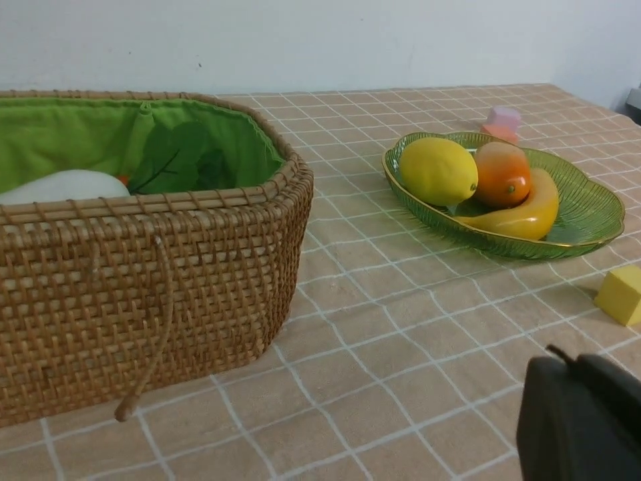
Depth-wise, point (44, 384) or point (384, 97): which comes first?
Point (44, 384).
Find the depth of point (313, 408). (in mm)
362 mm.
What is the distance between the camera and point (324, 184) (mm)?
623 mm.
Looking at this photo, what's the depth of point (406, 437) (mm)?
354 mm.
Depth check: which is nearer the camera, point (563, 141) or point (547, 454)?
Point (547, 454).
